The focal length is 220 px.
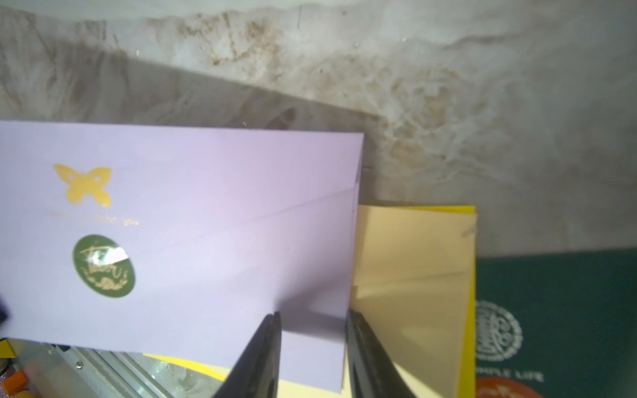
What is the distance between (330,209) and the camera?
0.277 feet

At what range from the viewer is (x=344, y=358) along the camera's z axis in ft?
0.312

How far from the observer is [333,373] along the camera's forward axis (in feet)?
0.321

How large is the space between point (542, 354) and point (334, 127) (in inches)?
3.96

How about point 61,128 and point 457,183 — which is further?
point 61,128

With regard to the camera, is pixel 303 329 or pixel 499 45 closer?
pixel 499 45

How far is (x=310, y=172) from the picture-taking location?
0.273 ft

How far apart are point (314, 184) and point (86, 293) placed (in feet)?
0.462

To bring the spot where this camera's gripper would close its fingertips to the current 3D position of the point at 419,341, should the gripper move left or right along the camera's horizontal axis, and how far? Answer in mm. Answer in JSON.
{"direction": "right", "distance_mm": 39}

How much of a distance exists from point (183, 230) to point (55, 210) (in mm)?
74

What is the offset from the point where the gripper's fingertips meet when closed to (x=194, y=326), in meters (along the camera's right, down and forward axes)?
(-0.059, 0.009, 0.015)

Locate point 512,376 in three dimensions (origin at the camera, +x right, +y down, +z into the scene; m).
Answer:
(0.070, 0.059, 0.079)

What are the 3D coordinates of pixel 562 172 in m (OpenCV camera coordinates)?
(0.070, -0.006, 0.062)

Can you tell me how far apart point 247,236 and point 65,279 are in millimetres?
116

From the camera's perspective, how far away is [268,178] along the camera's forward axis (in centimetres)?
8.7

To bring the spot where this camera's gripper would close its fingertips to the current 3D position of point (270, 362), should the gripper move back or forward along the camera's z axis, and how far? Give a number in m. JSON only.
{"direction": "back", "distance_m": 0.017}

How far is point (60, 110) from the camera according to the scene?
0.166 m

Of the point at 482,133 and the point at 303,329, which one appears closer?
the point at 482,133

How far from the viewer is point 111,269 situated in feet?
0.372

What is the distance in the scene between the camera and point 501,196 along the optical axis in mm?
69

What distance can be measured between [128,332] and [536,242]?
18.7 centimetres

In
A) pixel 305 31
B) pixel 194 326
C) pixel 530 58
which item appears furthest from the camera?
pixel 194 326

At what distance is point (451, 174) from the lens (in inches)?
2.89

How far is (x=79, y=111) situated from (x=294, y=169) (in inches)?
7.01

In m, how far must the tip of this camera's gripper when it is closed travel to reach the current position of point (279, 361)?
0.022

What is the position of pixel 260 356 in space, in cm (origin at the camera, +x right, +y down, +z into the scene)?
(-1.7, 4.7, 7.0)

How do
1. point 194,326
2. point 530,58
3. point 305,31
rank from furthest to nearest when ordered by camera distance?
1. point 194,326
2. point 305,31
3. point 530,58
